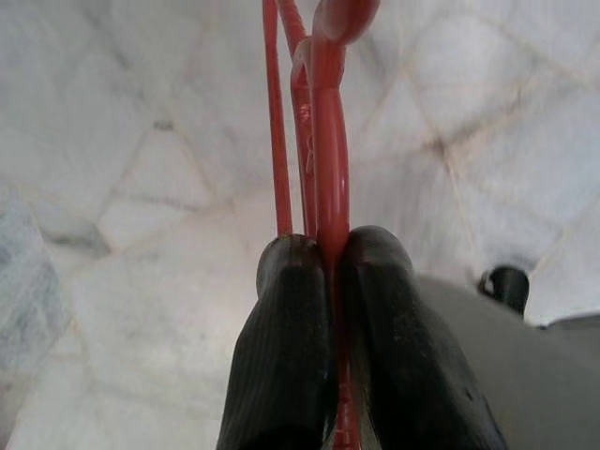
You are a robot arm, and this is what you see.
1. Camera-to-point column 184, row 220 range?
64.1cm, roughly.
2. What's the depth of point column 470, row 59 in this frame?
It's 62.1cm away.
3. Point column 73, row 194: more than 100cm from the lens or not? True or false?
false
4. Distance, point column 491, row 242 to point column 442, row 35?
approx 35.1cm
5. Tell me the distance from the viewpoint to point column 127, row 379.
Close to 65.3cm.
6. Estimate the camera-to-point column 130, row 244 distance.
I'd say 64.5cm.
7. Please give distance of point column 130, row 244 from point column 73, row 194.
Approximately 12.9cm.
